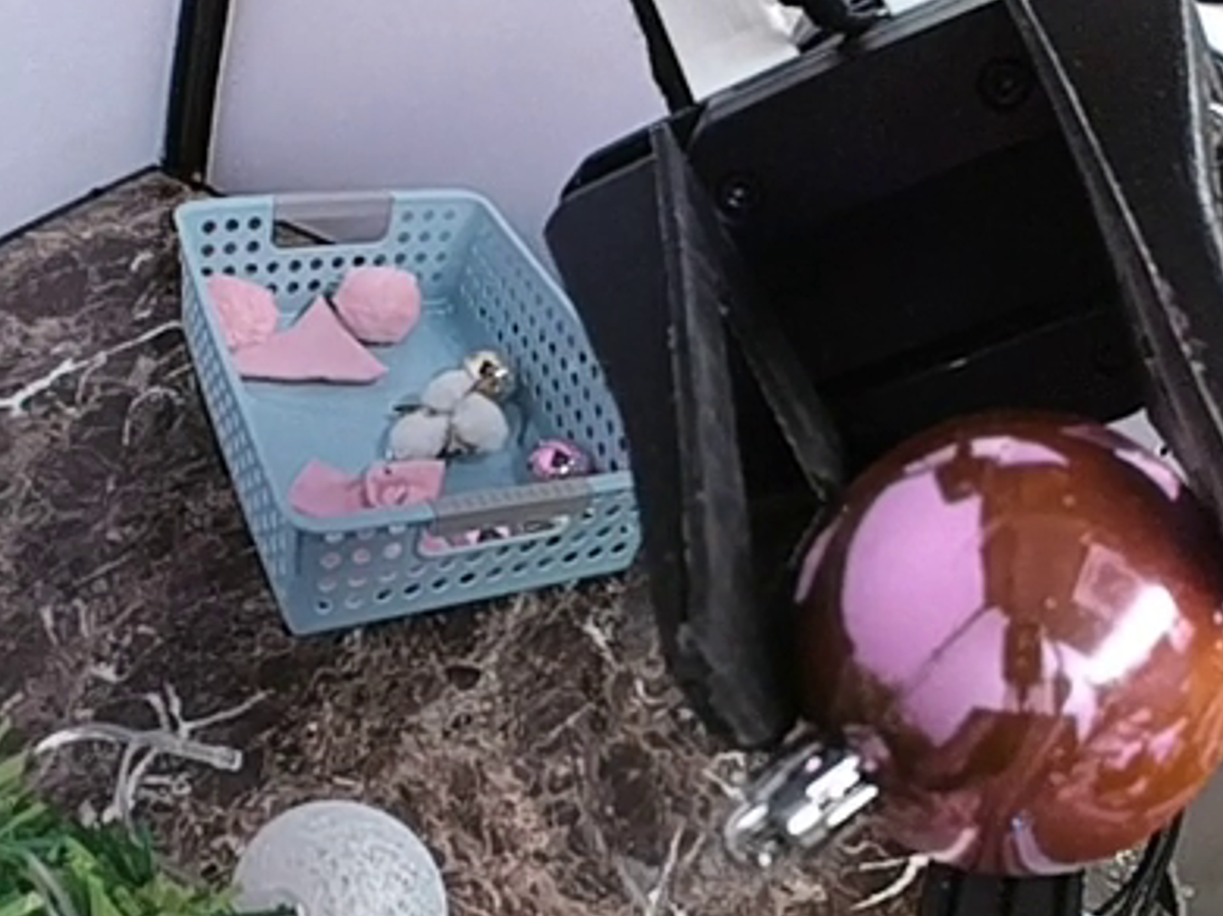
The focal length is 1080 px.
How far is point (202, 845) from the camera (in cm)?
38.2
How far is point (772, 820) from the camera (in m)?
0.094
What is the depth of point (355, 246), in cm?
64.3
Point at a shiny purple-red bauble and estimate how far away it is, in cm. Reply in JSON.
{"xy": [1023, 644], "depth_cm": 8.9}
